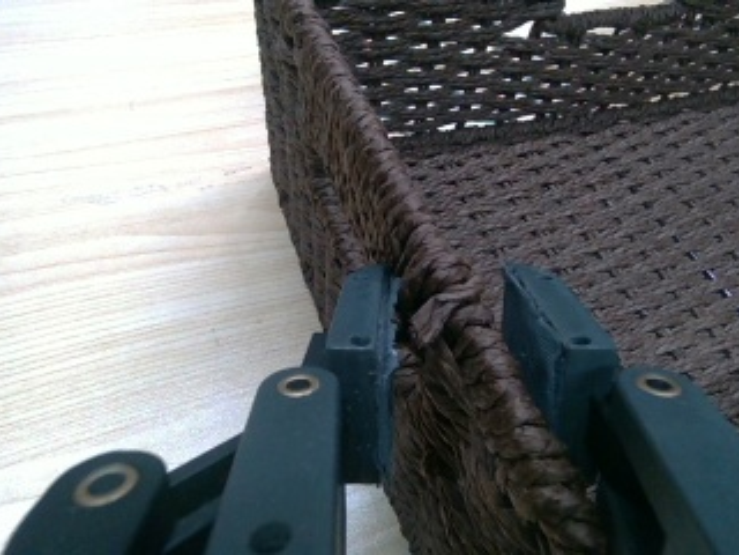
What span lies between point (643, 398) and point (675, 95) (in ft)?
1.05

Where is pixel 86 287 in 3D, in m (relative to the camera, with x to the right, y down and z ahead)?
(-0.122, 0.004, 0.221)

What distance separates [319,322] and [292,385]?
14.5cm

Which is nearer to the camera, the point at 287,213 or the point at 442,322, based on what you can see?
the point at 442,322

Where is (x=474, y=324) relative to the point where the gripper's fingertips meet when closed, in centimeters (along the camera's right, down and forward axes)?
(0.1, 0.0, -3.5)

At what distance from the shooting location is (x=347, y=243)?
14.2 cm

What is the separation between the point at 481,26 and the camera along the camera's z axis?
0.23 m

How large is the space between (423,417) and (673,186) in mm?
247

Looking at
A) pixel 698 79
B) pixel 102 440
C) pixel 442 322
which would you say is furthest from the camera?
pixel 698 79

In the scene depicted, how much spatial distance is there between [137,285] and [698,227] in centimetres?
27.6

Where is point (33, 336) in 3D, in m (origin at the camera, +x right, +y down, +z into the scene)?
(-0.134, 0.024, 0.207)

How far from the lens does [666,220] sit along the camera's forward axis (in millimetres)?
254

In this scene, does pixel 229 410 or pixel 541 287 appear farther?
pixel 229 410

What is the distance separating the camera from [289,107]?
185 millimetres

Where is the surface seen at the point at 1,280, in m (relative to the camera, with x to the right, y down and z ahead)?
(-0.157, 0.002, 0.221)

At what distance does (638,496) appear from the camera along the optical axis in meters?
0.06

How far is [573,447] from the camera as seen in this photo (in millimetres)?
74

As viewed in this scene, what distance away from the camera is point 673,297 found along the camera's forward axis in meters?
0.23

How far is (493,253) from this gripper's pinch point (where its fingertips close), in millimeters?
132

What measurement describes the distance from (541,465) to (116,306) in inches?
7.88

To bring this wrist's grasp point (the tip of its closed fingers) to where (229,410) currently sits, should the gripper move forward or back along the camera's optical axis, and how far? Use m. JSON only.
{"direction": "forward", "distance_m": 0.080}

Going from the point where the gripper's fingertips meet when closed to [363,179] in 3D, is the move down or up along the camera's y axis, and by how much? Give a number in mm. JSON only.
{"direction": "up", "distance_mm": 28}

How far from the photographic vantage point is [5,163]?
26.1 cm

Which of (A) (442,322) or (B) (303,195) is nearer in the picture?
(A) (442,322)

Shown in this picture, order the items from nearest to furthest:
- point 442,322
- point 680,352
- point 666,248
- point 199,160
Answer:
point 442,322, point 680,352, point 666,248, point 199,160

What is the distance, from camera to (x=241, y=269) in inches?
9.09

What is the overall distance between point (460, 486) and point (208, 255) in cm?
18.0
